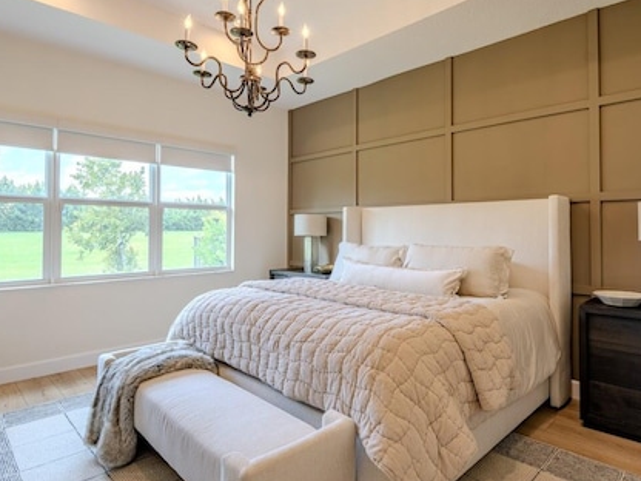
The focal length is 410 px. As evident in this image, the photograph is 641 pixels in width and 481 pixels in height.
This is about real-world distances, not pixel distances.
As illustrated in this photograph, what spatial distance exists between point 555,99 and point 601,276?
1363mm

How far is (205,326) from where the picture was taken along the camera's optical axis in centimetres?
265

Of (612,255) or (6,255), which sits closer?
(612,255)

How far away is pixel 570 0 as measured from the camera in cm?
263

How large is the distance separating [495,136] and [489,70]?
57 centimetres

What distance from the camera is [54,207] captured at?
3753 mm

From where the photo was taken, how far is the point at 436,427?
1628mm

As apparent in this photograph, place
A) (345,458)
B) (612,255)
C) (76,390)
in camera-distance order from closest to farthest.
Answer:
1. (345,458)
2. (612,255)
3. (76,390)

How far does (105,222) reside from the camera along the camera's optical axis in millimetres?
4053

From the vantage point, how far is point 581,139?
286 centimetres

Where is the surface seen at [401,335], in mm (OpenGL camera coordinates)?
(351, -398, -1749)

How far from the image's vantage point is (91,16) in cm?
317

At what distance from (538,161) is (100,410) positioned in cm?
337

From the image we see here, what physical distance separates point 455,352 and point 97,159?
3639 mm

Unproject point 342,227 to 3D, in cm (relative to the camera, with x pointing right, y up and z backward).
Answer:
(27, 16, -461)

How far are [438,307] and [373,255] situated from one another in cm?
137

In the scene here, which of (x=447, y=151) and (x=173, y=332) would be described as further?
(x=447, y=151)

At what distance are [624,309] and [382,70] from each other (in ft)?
9.63

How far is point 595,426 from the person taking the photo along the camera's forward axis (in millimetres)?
2457

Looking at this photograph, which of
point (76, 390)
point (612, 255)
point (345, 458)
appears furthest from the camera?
point (76, 390)

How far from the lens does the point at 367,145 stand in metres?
4.41

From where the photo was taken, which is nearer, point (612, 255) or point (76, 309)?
point (612, 255)

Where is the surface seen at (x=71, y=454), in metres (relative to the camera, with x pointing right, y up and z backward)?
(-1.34, -1.15, -2.43)
